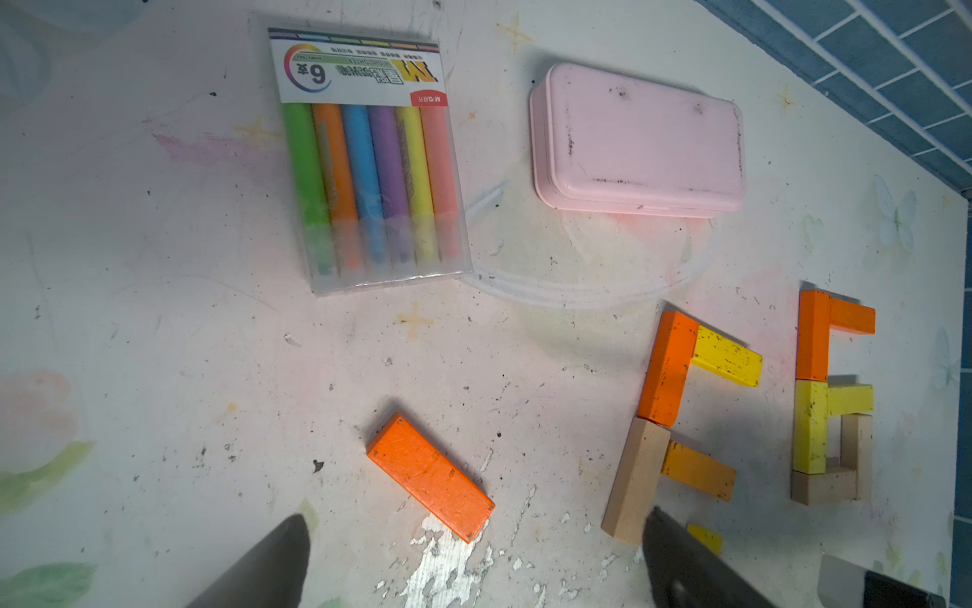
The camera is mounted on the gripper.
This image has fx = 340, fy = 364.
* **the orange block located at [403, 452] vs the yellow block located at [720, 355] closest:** the orange block
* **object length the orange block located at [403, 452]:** 90 millimeters
